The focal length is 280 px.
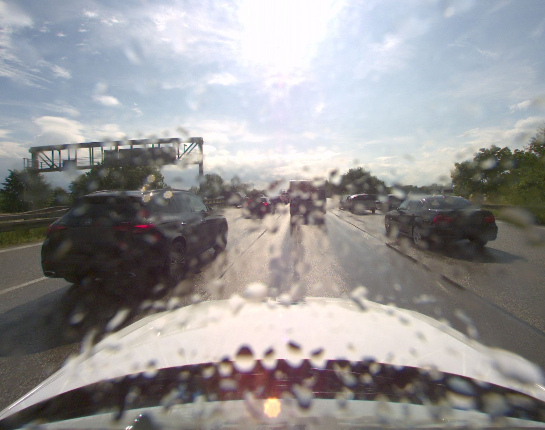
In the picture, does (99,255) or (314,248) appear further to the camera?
(314,248)

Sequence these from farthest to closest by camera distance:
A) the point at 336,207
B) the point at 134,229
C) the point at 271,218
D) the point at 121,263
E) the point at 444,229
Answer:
the point at 336,207, the point at 271,218, the point at 444,229, the point at 134,229, the point at 121,263

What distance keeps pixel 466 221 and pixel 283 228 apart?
7197 millimetres

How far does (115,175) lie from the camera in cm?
5108

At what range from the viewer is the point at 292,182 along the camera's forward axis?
1605cm

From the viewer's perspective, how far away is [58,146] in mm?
32012

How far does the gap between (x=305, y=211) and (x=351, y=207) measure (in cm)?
858

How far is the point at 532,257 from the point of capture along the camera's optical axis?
6.09 m

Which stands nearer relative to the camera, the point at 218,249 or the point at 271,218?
the point at 218,249

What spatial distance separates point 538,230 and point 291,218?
37.8 feet

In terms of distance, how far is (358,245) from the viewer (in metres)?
8.11

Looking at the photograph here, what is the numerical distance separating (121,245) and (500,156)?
35.1m

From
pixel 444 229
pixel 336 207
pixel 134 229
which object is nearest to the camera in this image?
pixel 134 229

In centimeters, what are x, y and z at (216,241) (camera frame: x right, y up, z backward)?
(-144, -66, -716)

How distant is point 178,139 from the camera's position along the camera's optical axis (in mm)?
30446

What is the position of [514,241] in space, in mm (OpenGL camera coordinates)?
(7202, -771, -8112)

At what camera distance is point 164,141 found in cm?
3050

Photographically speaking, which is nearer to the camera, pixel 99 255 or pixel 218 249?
pixel 99 255

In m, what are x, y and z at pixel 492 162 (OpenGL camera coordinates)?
(22.67, 5.38, -27.57)

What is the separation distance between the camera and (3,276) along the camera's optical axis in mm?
5662

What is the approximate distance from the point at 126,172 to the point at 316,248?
5548 cm

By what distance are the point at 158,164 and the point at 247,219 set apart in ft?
57.2

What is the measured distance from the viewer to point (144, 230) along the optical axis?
160 inches
